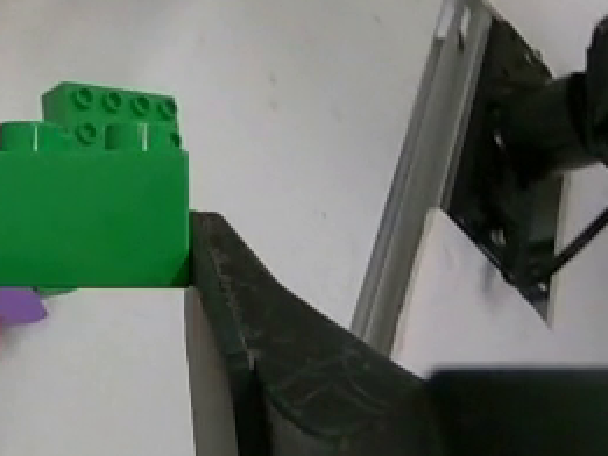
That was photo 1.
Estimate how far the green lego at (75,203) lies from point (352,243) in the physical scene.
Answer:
About 16.3 inches.
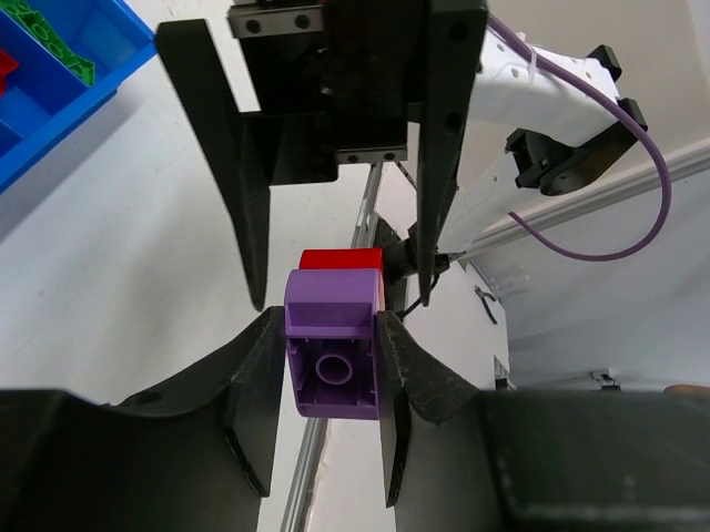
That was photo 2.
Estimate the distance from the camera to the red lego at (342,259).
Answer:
About 6.6 inches.
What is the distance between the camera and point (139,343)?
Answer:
About 15.3 inches.
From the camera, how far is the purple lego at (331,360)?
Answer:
About 6.4 inches.
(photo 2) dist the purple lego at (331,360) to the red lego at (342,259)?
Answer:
About 1.5 inches.
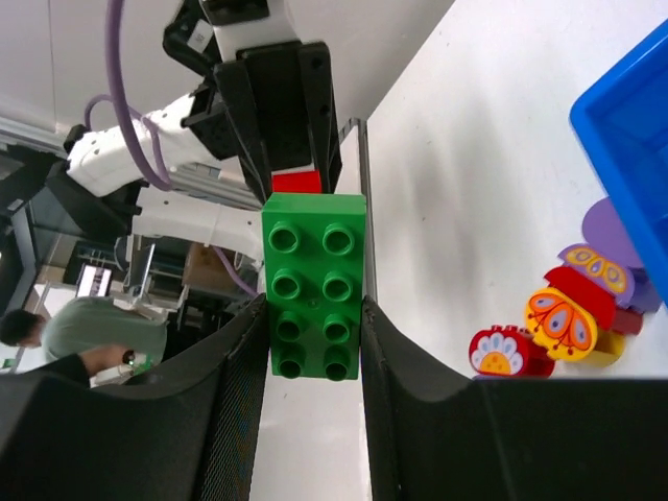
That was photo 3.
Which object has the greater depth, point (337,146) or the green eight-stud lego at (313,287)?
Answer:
Point (337,146).
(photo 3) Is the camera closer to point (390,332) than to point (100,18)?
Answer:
Yes.
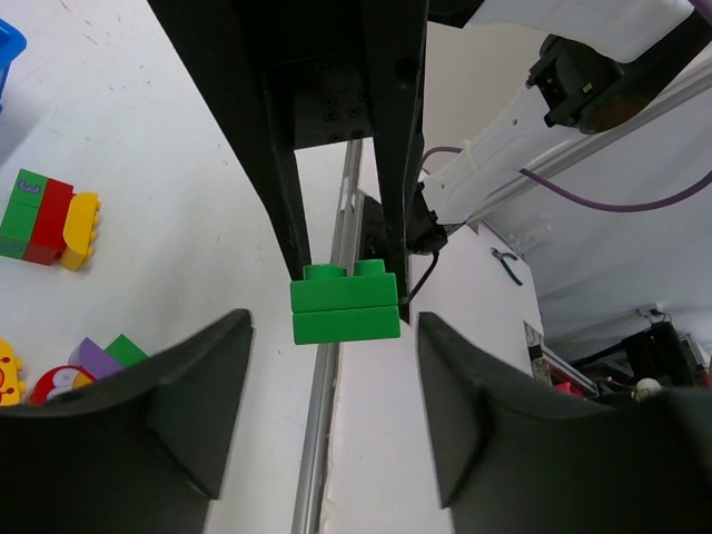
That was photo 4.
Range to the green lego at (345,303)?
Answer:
About 5.1 inches.
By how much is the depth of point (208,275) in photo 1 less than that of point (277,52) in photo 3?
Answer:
6.9 inches.
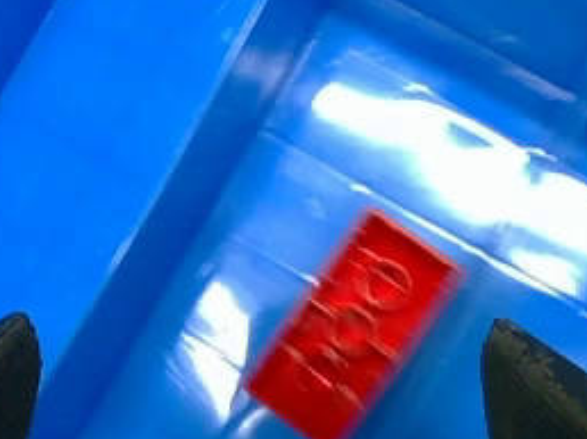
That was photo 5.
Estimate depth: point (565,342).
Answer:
About 10.4 inches.
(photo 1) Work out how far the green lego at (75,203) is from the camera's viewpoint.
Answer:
About 4.9 inches.
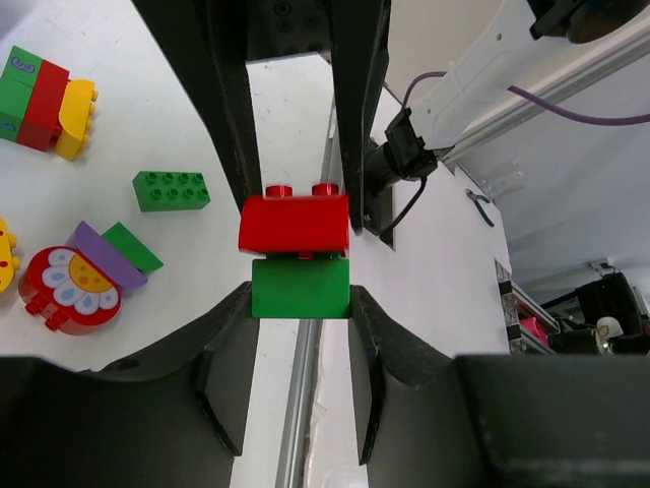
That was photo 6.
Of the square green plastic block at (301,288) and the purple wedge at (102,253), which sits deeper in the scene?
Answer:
The purple wedge.
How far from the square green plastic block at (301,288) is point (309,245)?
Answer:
About 0.8 inches.
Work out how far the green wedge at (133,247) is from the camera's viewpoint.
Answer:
About 12.1 inches.
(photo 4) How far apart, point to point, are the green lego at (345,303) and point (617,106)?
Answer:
About 14.4 inches.
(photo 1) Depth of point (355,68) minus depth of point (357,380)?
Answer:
About 19.5 inches.
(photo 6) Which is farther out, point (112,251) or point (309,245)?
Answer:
Point (112,251).
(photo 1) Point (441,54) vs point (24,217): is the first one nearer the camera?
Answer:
No.
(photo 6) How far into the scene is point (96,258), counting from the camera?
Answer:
About 11.2 inches.
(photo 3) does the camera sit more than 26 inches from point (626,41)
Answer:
No.
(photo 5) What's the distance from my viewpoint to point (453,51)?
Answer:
About 10.7 inches.
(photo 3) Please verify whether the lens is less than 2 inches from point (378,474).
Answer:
No.
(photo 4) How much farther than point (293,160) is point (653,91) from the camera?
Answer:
About 6.9 inches.
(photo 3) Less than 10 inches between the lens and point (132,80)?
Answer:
No.
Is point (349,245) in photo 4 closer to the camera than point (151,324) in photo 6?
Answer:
No.
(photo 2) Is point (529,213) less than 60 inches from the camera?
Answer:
Yes.
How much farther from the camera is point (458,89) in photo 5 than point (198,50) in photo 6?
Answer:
6.6 inches.
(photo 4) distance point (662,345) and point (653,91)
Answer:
About 73.6 inches.
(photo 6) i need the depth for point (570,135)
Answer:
About 36.7 inches.
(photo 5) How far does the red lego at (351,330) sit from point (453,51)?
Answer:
About 3.6 inches.
